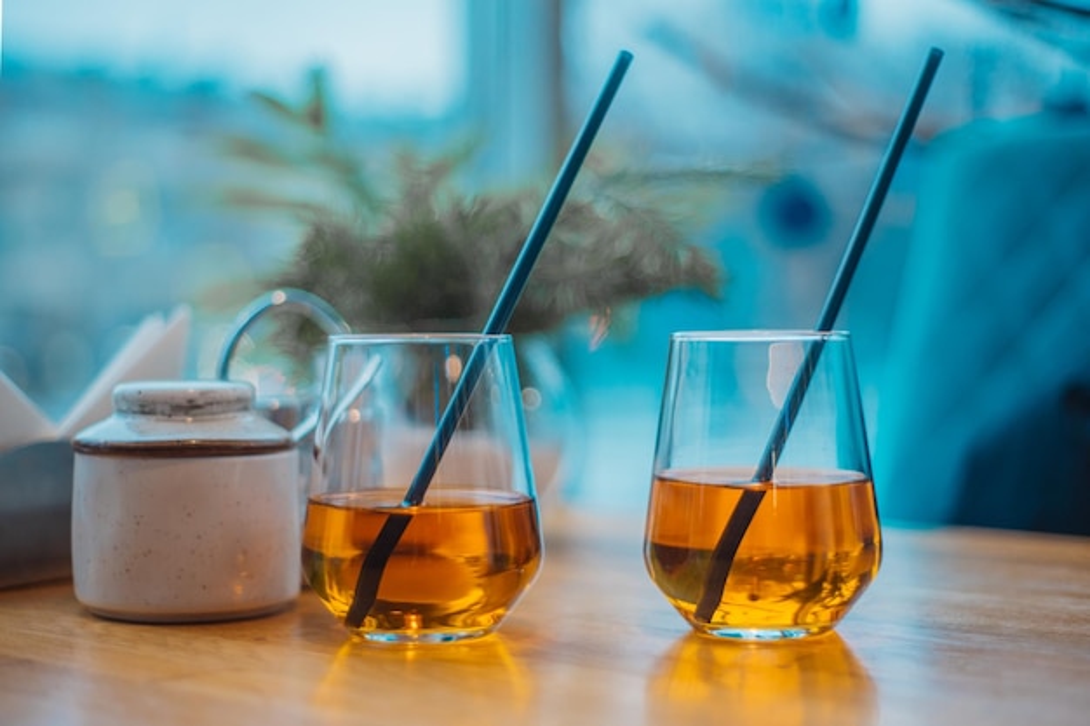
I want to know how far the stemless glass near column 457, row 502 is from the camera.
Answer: Approximately 74.4 centimeters
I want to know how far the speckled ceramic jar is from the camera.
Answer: Approximately 80.6 centimeters
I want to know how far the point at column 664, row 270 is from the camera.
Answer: Approximately 114.2 centimeters
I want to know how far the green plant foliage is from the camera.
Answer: Approximately 113.7 centimeters
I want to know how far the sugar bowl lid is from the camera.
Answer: Approximately 81.8 centimeters
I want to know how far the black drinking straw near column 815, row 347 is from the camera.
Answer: Approximately 75.2 centimeters
